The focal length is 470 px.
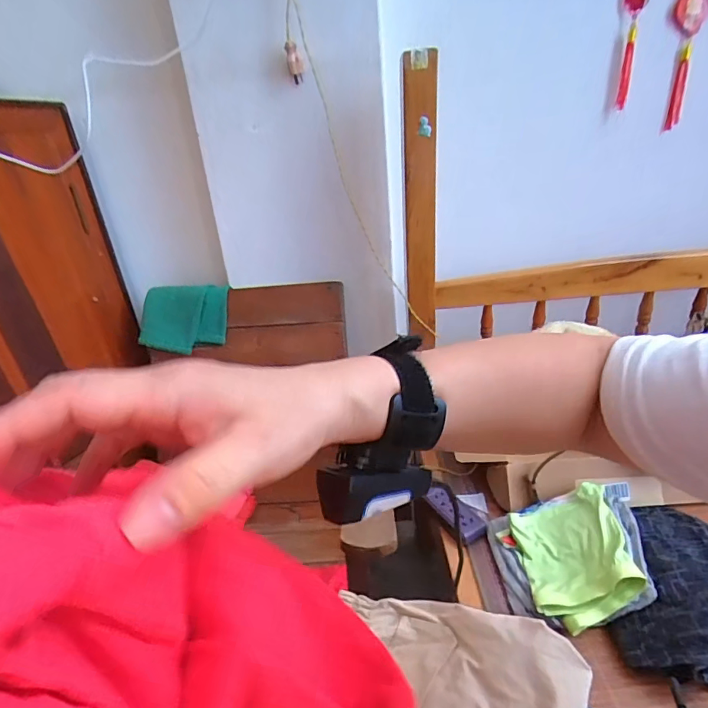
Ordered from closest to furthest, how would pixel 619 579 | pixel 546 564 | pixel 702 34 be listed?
pixel 619 579, pixel 546 564, pixel 702 34

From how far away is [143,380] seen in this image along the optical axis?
182 mm

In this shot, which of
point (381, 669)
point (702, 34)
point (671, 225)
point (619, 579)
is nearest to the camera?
point (381, 669)

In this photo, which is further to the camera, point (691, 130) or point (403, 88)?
point (691, 130)

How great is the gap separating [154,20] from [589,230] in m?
1.055

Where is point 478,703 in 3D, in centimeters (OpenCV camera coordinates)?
(10.2, 28.8, 38.6)

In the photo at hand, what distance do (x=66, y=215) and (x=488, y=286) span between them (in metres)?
0.817

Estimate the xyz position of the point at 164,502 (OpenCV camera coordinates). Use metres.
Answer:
(-0.063, 0.049, 0.156)

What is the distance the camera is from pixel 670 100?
0.952 m

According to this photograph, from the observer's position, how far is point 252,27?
2.613 feet

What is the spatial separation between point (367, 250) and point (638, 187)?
2.160 ft

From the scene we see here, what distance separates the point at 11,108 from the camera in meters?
0.764

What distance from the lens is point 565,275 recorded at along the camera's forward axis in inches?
35.82

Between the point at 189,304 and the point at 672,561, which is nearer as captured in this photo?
the point at 672,561

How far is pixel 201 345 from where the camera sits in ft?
3.334

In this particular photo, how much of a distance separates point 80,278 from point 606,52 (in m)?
1.179

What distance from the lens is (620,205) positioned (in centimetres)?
110.6

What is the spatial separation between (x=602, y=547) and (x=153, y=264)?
1038mm

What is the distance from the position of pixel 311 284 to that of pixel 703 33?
899mm

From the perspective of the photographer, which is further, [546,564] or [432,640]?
[546,564]

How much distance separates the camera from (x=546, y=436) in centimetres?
30.3

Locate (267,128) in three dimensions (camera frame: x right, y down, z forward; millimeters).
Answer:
(-160, -417, 867)

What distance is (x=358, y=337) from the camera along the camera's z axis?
116.8 cm
